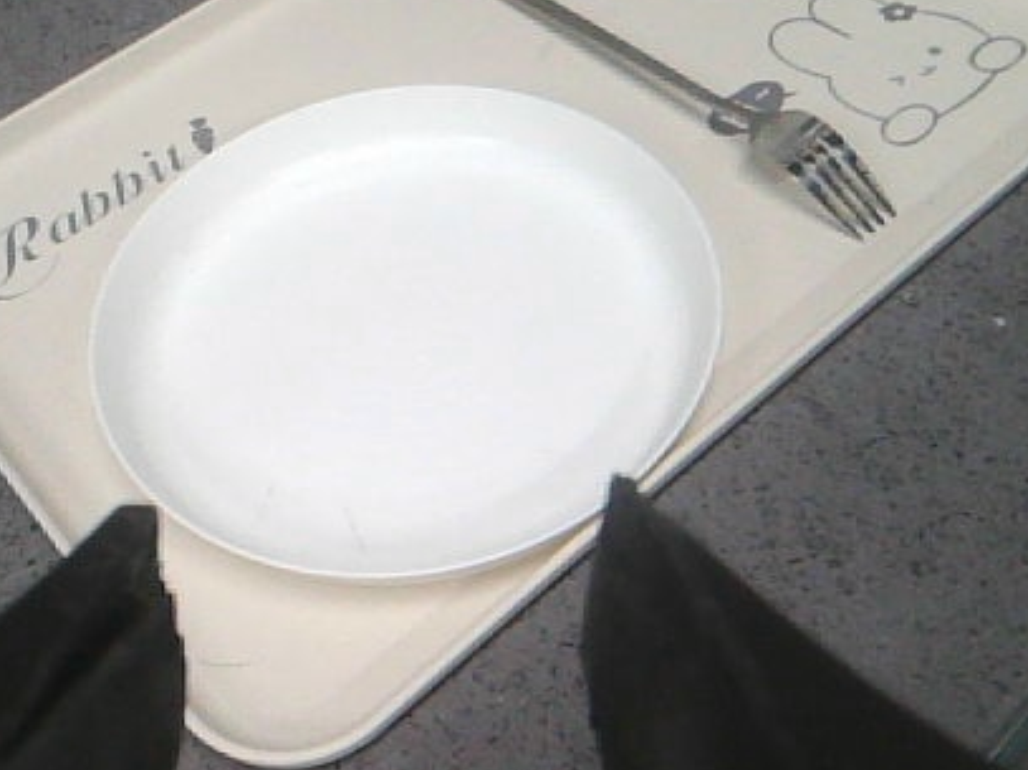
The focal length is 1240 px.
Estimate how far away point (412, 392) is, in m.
0.36
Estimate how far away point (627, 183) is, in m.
0.38
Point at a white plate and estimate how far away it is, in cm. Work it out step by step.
Location: (387, 342)
Edges: (92, 333), (718, 333)
Size in pixels = 718 − 92 = 626 px
Physical size ≈ 18.2 cm
Depth = focal length × physical size ÷ size in pixels = 1240 × 18.2 ÷ 626 = 36.1 cm
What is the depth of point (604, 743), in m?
0.12
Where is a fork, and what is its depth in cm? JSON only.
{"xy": [791, 140], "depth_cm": 38.4}
